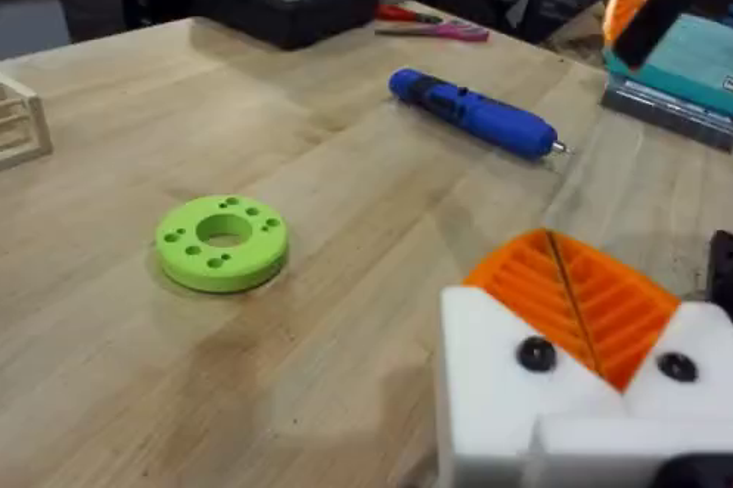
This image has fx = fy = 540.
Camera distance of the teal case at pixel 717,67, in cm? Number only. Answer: 73.9
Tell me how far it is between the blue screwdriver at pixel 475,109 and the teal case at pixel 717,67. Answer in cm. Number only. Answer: 38.9
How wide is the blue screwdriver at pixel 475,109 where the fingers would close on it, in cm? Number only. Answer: 4.6
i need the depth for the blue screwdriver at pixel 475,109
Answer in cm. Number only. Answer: 59.4
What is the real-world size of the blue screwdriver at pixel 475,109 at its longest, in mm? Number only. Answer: 218
